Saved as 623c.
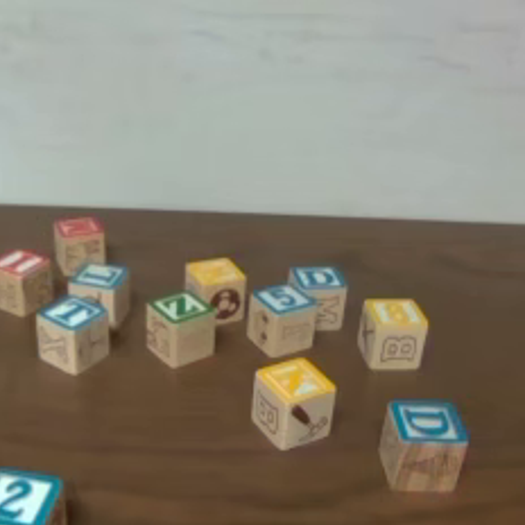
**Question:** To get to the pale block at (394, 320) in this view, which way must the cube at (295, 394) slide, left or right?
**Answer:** Right.

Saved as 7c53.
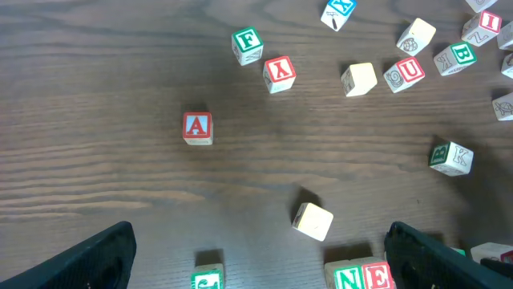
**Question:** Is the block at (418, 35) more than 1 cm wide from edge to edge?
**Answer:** Yes.

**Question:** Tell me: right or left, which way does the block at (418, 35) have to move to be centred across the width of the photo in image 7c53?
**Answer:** Left.

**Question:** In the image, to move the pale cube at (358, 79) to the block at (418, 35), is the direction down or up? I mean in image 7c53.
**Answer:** Up.

